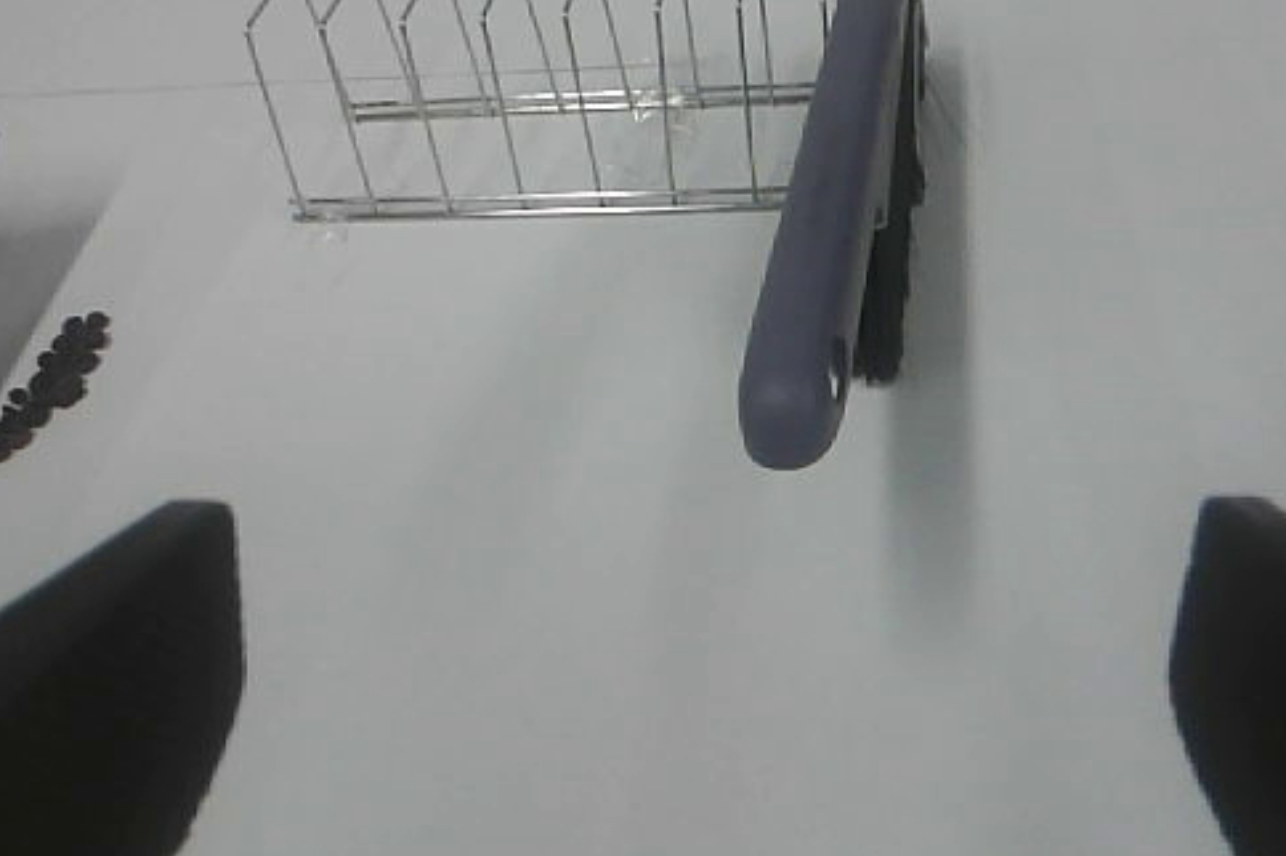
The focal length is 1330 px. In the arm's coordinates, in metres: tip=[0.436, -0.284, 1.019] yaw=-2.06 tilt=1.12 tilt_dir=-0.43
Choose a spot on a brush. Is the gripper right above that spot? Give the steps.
Brush: at (822, 187)
Spot straight below the gripper: below the picture
Error right in the picture ≈ 0.019 m
Error up in the picture ≈ 0.245 m
Picture right, in the arm's axes = (cos(yaw), sin(yaw)) = (cos(-2.06), sin(-2.06)) = (-0.470, -0.883)
Picture up, in the arm's axes = (-sin(yaw), cos(yaw)) = (0.883, -0.470)
Move = error right * picture right + error up * picture up = 0.019 * (-0.470, -0.883) + 0.245 * (0.883, -0.470) = (0.207, -0.132) m
Goal = tip + move = (0.436, -0.284) + (0.207, -0.132) = (0.643, -0.416) m
Distance to move = sqrt(0.207^2 + (-0.132)^2) = 0.246 m
Lined up (within 0.02 m)? 0.246 >= 0.02, so no
